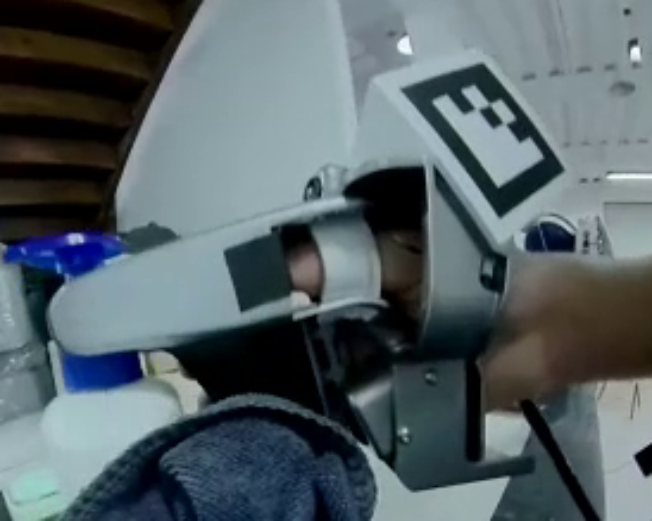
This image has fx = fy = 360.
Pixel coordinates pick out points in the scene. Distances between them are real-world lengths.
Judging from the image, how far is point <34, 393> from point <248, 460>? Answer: 1.370m
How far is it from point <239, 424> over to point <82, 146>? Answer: 2.279m
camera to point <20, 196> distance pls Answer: 1.666m
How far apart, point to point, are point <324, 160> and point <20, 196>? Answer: 1.672m
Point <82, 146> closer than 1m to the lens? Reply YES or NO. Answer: NO
